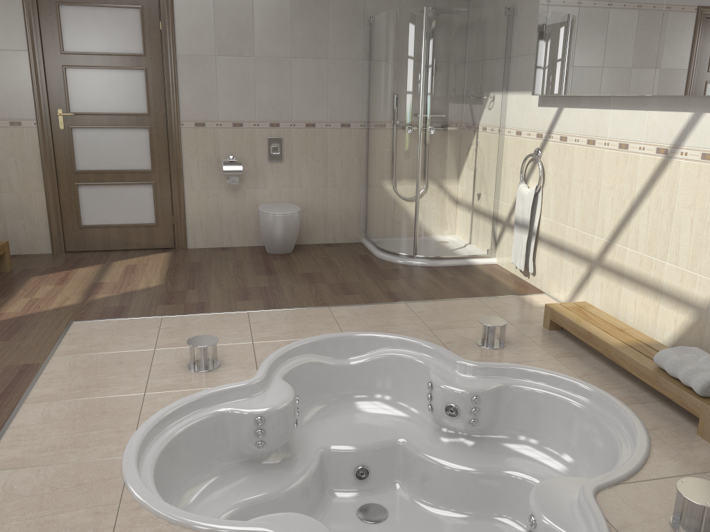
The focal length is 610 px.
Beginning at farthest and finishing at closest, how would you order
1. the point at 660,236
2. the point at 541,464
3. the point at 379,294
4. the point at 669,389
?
the point at 379,294, the point at 660,236, the point at 541,464, the point at 669,389

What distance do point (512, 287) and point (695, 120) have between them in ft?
5.80

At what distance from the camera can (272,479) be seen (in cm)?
276

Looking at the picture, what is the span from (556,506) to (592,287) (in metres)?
1.88

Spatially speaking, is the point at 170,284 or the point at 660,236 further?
the point at 170,284

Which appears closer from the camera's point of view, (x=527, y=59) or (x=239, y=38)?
(x=527, y=59)

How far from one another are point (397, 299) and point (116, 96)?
2.79 m

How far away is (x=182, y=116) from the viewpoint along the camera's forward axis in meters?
4.97

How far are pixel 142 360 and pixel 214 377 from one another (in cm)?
44

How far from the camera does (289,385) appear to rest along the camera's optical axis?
9.54ft

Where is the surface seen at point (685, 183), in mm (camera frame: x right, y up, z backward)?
(1560, 391, -2902)

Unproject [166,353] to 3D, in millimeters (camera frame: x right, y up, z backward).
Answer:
(-956, -445, -3122)

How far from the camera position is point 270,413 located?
8.82ft

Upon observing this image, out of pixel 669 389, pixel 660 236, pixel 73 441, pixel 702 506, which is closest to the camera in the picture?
pixel 702 506

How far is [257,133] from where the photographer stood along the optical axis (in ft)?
16.8

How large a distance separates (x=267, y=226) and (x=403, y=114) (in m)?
1.38

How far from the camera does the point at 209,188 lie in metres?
5.17

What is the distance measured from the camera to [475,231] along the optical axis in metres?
4.84

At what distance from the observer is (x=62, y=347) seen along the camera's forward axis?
3178 mm

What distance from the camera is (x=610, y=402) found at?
105 inches

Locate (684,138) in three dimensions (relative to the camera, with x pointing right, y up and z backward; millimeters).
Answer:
(1552, 602, -2895)

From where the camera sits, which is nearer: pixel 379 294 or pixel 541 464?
pixel 541 464

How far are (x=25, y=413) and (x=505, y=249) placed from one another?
345cm
